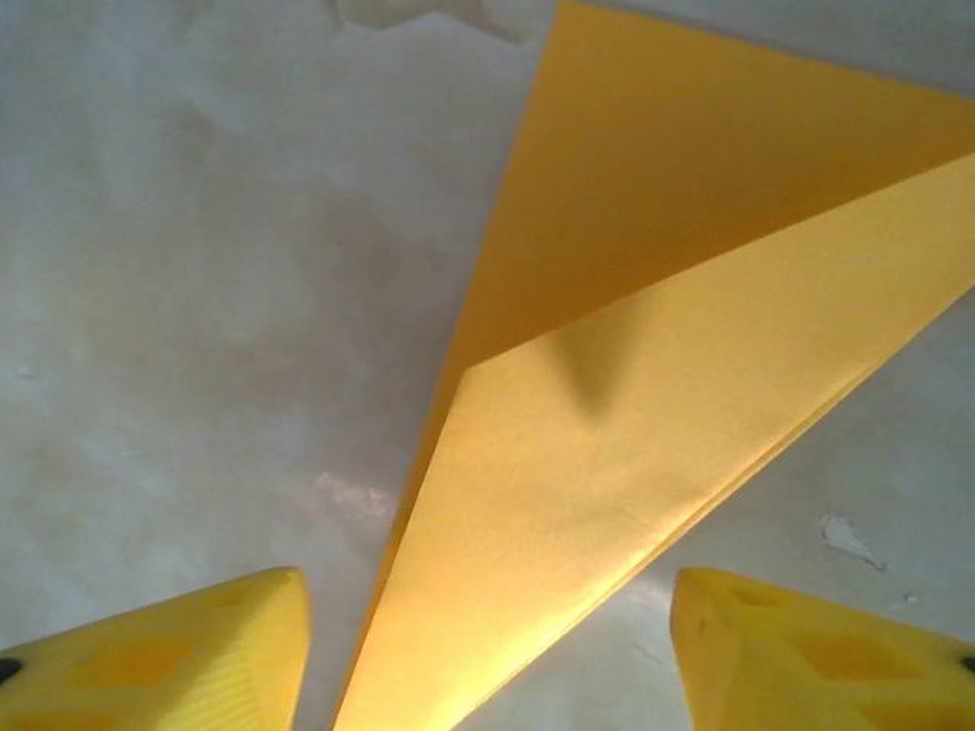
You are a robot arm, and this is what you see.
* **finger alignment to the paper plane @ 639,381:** right: 26 millimeters; up: 25 millimeters
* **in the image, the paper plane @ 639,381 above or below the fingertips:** above
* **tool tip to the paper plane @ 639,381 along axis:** 25 millimeters
